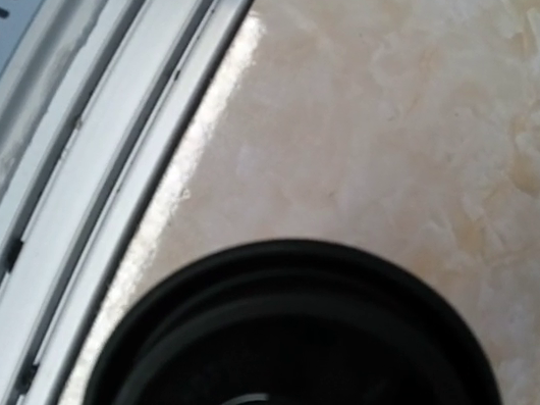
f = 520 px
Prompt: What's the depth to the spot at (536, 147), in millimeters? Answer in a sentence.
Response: From where the picture was taken, the spot at (536, 147) is about 211 millimeters away.

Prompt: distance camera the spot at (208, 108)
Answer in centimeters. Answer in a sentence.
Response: The camera sees the spot at (208, 108) at a depth of 21.9 centimeters.

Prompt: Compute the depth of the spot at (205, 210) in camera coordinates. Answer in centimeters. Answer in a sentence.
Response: The spot at (205, 210) appears at a camera distance of 21.4 centimeters.

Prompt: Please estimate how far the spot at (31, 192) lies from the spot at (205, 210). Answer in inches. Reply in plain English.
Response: Straight-line distance, the spot at (31, 192) to the spot at (205, 210): 3.1 inches.

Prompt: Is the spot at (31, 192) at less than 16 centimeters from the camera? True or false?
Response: false

